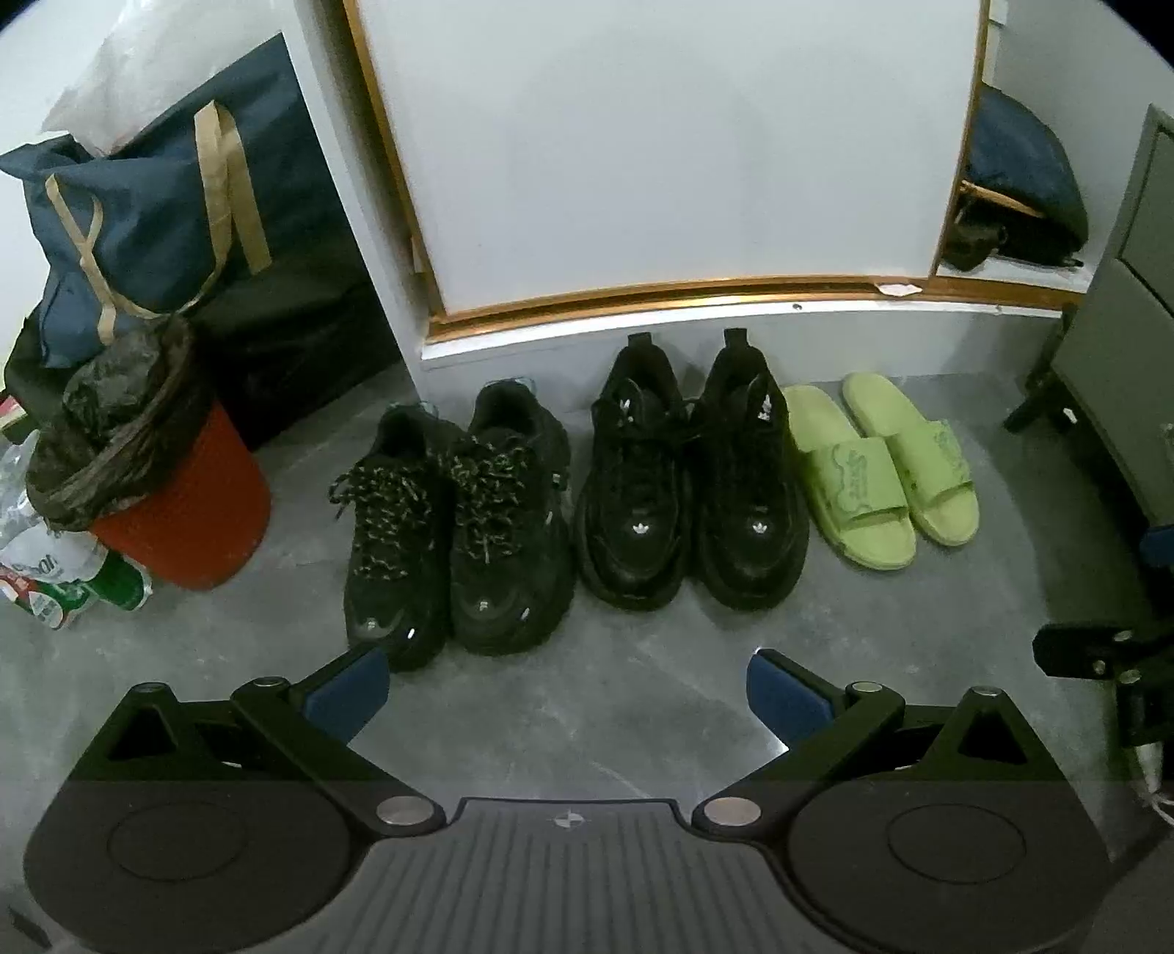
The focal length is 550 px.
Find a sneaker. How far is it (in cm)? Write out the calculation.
Position in the image: (633, 514)
Edge pixels: (591, 469), (688, 473)
Size in the image = sqrt((688 - 591)**2 + (473 - 469)**2) = 97 px
Physical size ~ 8.4 cm
Depth = focal length * physical size / size in the image = 550 * 8.4 / 97 = 47.6 cm
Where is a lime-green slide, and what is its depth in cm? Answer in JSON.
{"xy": [927, 455], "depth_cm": 47.2}
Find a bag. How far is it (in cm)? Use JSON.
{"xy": [148, 220], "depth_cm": 39.2}
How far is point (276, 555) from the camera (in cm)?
56.1
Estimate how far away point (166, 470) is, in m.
0.391
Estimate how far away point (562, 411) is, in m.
0.612
